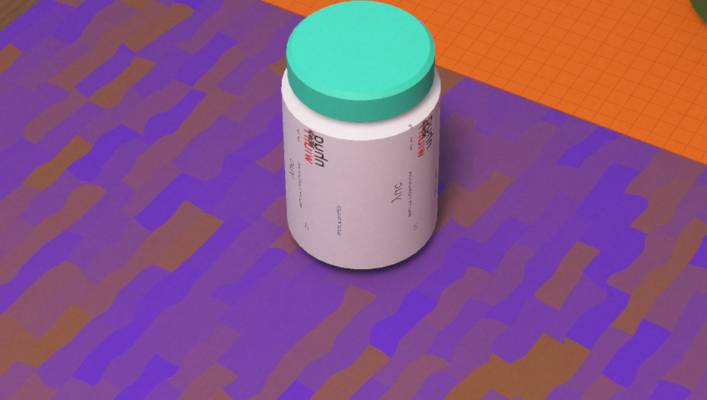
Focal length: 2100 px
Prompt: What's the distance from my viewpoint to the jar at pixel (361, 134)? Give it in centimeters. Return JSON.
Response: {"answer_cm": 77.9}

Prompt: Measure how far the spot at (312, 225) and the jar at pixel (361, 134) are from each other. Give it in centimeters. Return JSON.
Response: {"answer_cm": 5.8}

Prompt: Tell me: the spot at (401, 45) or the spot at (576, 77), which is nearer the camera? Return JSON.
Response: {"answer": "spot at (401, 45)"}

Prompt: What distance is the spot at (284, 242) from the camera at? Give it in centimeters. Return JSON.
Response: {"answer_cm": 84.9}

Prompt: In the actual world, the spot at (525, 142) is how far from the spot at (284, 242)? Give it in centimeters. Return JSON.
Response: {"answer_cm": 11.6}

Prompt: Tell me how far it is between the spot at (401, 45) and the spot at (15, 156). Give it in centimeters. Return JSON.
Response: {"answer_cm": 19.2}

Prompt: Depth to the spot at (336, 60), please. Give it in centimeters. Return JSON.
Response: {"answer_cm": 78.1}

